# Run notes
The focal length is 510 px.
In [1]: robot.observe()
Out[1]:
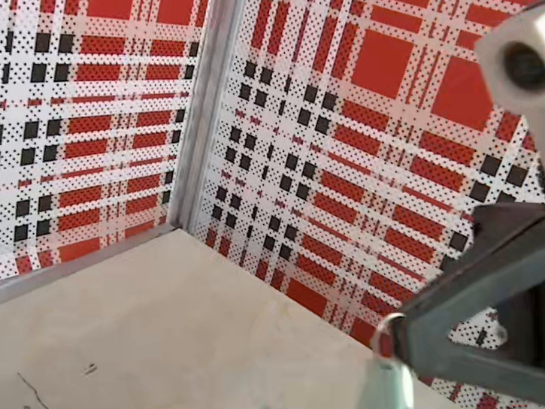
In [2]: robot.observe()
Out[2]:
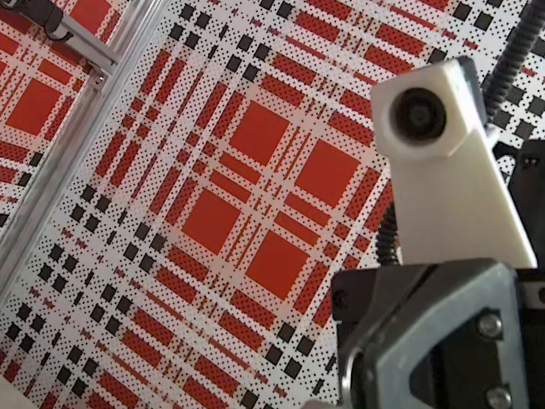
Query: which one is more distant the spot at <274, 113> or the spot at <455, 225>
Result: spot at <274, 113>
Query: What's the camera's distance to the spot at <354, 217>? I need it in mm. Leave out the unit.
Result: 710
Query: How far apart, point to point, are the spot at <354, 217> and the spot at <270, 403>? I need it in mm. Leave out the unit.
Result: 265
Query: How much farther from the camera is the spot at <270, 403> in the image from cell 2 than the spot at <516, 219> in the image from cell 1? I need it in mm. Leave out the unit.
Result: 505
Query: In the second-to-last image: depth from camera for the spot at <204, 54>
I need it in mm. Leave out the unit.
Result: 780
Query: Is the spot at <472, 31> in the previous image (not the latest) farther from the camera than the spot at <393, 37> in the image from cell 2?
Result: No
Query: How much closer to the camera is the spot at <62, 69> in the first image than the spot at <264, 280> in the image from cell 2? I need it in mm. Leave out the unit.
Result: 134
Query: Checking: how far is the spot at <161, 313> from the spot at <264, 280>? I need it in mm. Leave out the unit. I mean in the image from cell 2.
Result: 162
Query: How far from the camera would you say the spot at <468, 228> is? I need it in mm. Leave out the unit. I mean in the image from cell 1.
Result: 670
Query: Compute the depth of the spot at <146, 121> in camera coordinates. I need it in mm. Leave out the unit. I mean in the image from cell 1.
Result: 751
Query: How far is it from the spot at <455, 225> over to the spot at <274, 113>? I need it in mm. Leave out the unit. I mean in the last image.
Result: 552
